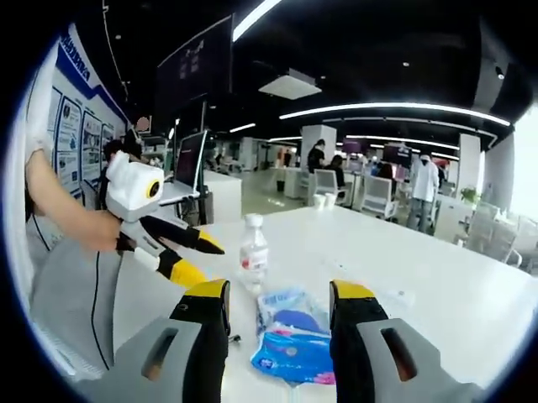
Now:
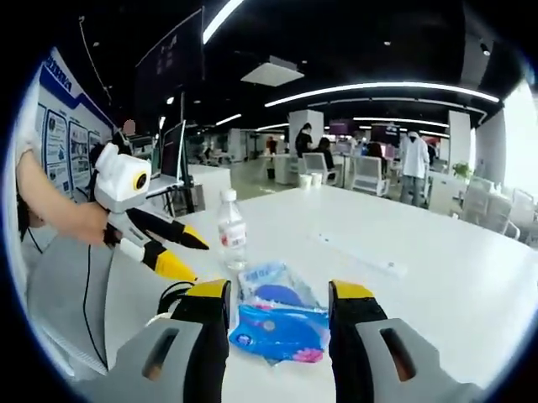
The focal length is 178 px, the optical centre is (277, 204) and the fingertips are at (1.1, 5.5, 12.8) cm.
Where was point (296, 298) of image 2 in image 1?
[314, 324]
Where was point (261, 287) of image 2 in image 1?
[280, 312]
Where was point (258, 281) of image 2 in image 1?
[276, 305]
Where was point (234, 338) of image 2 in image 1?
[256, 361]
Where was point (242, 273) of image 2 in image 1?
[261, 296]
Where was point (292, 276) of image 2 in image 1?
[310, 302]
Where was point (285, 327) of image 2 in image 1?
[306, 353]
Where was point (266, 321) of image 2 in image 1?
[289, 348]
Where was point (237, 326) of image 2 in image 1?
[259, 350]
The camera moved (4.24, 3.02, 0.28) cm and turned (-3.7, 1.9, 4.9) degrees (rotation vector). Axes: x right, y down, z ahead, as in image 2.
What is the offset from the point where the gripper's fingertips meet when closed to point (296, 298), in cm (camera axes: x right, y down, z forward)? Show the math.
In image 1: (314, 324)
Lens distortion: too large to triangulate
Depth ≈ 27.6 cm
Right of the camera ≈ 3.2 cm
Down from the camera ≈ 16.3 cm
From the fingertips = (right, down, depth) - fingertips = (3.2, 16.3, 27.6) - (1.1, 5.5, 12.8) = (2.1, 10.8, 14.8) cm
Between the fingers? no
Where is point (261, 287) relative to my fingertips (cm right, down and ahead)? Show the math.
In image 1: (280, 312)
Lens distortion: too large to triangulate
Depth ≈ 30.6 cm
Right of the camera ≈ -2.9 cm
Down from the camera ≈ 15.5 cm
From the fingertips = (right, down, depth) - fingertips = (-2.9, 15.5, 30.6) - (1.1, 5.5, 12.8) = (-4.0, 10.0, 17.8) cm
Between the fingers? no
